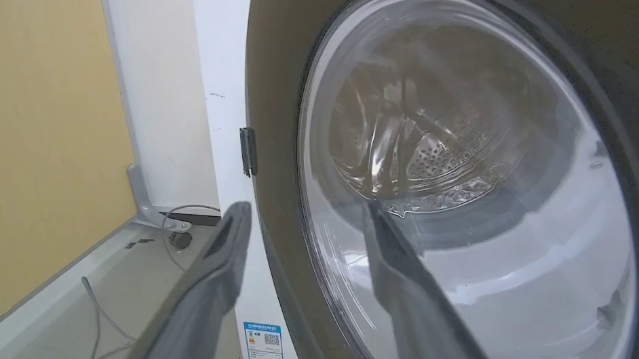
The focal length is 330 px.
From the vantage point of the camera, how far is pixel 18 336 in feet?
2.406

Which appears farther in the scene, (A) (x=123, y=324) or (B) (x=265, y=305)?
(A) (x=123, y=324)

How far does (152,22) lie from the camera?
0.917 m

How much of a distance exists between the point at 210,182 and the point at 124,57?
1.478 feet

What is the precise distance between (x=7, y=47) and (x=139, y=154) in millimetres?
474

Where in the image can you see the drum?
[424,152]

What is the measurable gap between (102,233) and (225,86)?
810 mm

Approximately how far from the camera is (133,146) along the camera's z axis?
3.477 feet

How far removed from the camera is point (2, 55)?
0.658 metres

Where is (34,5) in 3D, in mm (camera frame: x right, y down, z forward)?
(-639, -394, 713)

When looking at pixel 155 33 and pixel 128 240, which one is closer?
pixel 155 33

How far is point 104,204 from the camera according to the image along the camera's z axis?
3.159 feet

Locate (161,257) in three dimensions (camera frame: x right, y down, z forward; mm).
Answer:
(-499, 247, 1018)

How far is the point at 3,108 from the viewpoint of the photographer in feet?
2.205

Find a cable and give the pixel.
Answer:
[95,335]

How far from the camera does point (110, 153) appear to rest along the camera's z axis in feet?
3.179

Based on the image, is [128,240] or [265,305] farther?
[128,240]

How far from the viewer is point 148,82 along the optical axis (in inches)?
39.02

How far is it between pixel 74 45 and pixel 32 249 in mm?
520
